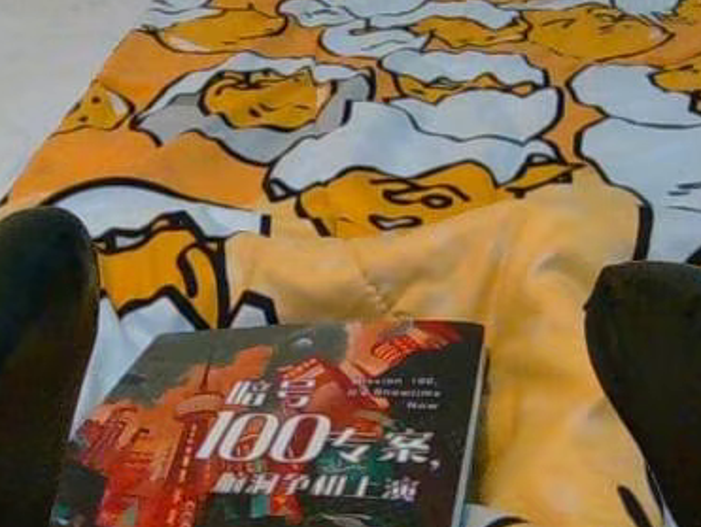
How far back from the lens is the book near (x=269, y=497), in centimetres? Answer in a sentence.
Relative to the camera, the book near (x=269, y=497) sits at a depth of 22.3 centimetres.
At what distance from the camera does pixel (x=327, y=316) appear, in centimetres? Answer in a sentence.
From where the picture was taken, pixel (x=327, y=316) is about 31.4 centimetres away.
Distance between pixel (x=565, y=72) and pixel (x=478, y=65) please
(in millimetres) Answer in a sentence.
Between pixel (x=565, y=72) and pixel (x=478, y=65), the distance is 69 millimetres.
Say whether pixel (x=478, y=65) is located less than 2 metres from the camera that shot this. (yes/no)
yes
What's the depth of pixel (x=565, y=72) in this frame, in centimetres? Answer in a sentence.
The depth of pixel (x=565, y=72) is 63.0 centimetres.
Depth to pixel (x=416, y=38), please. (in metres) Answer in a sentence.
In camera coordinates, pixel (x=416, y=38) has a depth of 0.717 metres.
